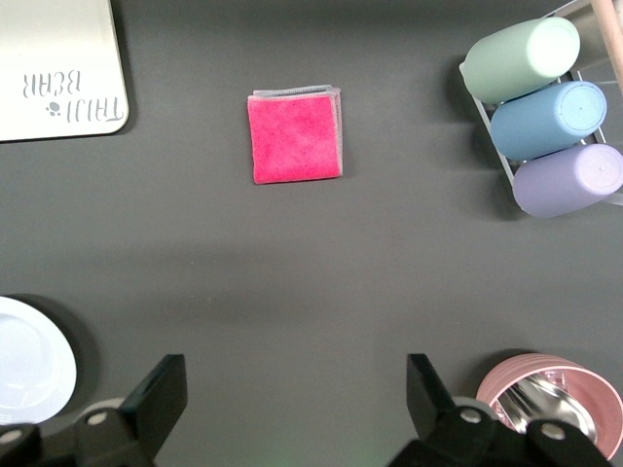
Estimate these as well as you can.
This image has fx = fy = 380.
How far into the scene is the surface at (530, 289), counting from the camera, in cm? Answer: approx. 56.3 centimetres
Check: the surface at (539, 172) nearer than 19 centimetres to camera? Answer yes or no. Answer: no
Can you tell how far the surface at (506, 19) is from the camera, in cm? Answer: approx. 48.2 centimetres
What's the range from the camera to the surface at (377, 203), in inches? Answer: approx. 21.2 inches
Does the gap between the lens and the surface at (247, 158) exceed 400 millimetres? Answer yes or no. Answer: yes
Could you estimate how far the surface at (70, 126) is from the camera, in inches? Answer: approx. 20.4 inches
